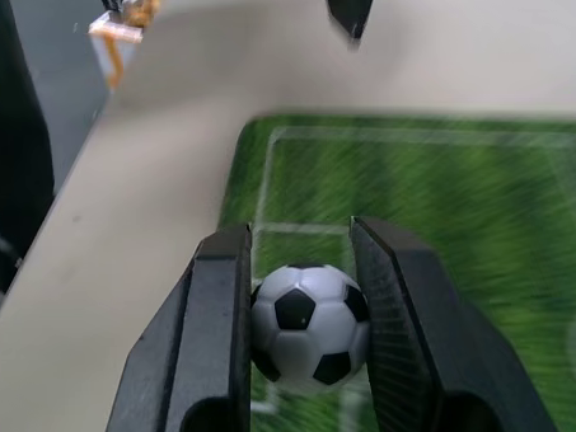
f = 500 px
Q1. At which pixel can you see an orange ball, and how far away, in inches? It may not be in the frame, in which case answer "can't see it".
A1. can't see it

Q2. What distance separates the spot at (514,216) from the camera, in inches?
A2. Approximately 6.8 inches

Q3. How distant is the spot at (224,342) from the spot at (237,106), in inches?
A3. Approximately 7.0 inches

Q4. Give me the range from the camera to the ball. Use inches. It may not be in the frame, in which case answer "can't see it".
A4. Approximately 3.2 inches

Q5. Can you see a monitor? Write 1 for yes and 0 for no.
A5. 0

